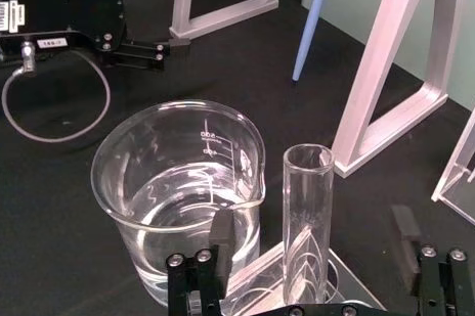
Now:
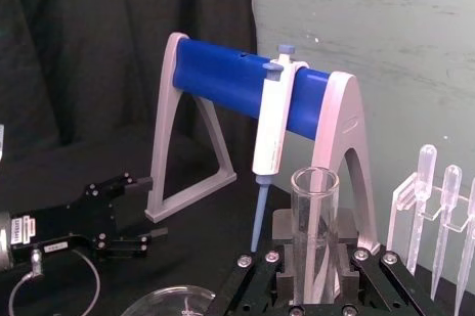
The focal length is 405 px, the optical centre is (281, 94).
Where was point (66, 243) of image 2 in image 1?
[64, 40]
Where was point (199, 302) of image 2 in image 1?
[220, 125]
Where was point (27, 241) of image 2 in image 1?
[14, 30]
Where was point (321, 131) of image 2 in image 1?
out of view
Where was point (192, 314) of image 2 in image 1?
[213, 137]
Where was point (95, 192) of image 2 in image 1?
out of view
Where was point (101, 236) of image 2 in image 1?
[107, 37]
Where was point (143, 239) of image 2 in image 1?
[159, 48]
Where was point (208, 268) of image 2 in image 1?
[237, 96]
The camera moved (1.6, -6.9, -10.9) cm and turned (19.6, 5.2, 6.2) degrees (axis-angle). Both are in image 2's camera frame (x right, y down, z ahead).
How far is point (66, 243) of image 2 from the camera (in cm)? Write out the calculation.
Match in image 1: (64, 40)
Lens distortion: small
Without the rotation = (64, 40) rotated by (-19.6, -5.2, -6.2) degrees = (11, 209)
Shift in x = 11 - 66 = -55 px
Pixels from centre = 11 - 281 = -270 px
Depth = (focal length × move right - pixels from centre × move ahead) / shift = (405 × 1.6 - (-270) × (-10.9)) / (-55) = (648 - 2943) / (-55) = -2295 / (-55) = 41.7 cm
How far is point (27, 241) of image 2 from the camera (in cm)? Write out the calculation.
Match in image 1: (14, 30)
Lens distortion: small
Without the rotation = (14, 30) rotated by (-19.6, -5.2, -6.2) degrees = (-46, 204)
Shift in x = -46 - 27 = -73 px
Pixels from centre = -46 - 281 = -327 px
Depth = (focal length × move right - pixels from centre × move ahead) / shift = (405 × 1.6 - (-327) × (-10.9)) / (-73) = (648 - 3564.3) / (-73) = -2916.3 / (-73) = 39.9 cm
